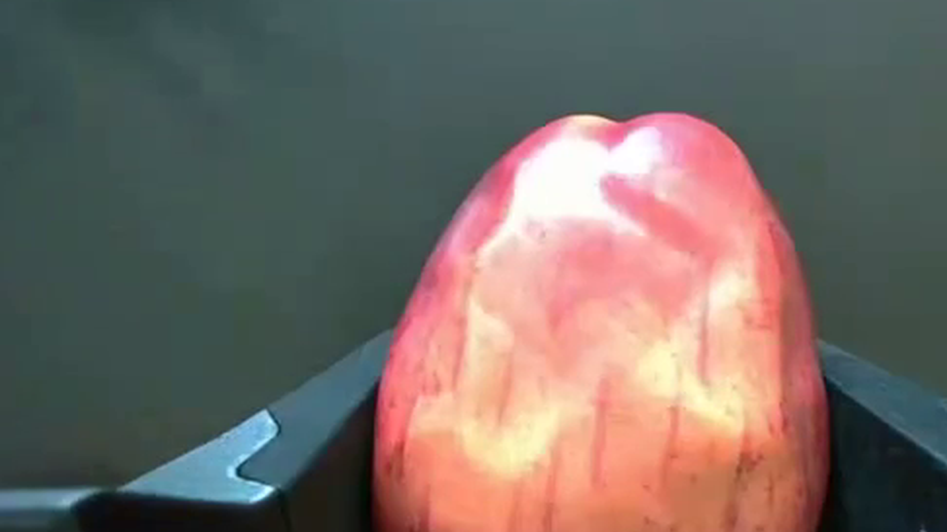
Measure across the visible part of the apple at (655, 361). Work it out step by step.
Actual span: about 5.7 cm
Opposite edges: (386, 361), (817, 361)
Apparent span = 817 - 386 = 431 px
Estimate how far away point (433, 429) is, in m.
0.08
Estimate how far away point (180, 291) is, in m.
0.19
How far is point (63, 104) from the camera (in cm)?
19.8
